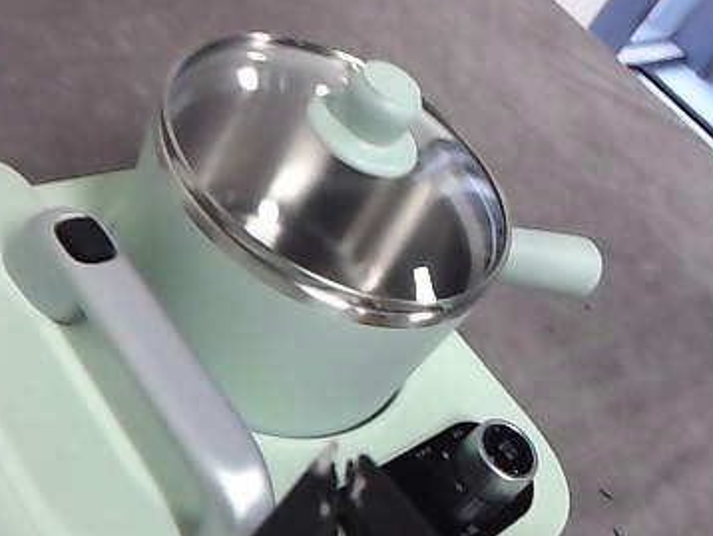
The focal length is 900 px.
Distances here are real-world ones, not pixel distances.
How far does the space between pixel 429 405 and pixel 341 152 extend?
14.3 cm

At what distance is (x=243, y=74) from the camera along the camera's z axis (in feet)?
1.27

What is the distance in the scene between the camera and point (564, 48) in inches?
37.16

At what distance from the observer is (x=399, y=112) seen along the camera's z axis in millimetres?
349

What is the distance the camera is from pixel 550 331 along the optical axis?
61.0 centimetres

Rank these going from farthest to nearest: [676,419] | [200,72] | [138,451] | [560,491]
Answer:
[676,419], [560,491], [200,72], [138,451]

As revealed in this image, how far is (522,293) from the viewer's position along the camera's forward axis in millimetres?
625

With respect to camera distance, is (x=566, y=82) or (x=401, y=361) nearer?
(x=401, y=361)

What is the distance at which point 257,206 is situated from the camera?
336 millimetres

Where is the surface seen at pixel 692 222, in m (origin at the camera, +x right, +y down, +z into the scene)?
(0.297, -0.041, 0.808)

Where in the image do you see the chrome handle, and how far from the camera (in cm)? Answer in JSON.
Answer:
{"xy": [158, 371], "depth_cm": 28.5}

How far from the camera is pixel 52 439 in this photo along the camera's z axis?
0.951ft

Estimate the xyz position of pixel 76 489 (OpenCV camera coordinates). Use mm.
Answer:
(-88, 69, 283)

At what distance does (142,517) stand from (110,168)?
284 millimetres

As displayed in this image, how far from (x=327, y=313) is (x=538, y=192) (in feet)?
1.44

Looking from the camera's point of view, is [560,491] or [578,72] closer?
[560,491]

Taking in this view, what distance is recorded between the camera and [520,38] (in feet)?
2.99

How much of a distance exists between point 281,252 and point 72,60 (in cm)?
31.4
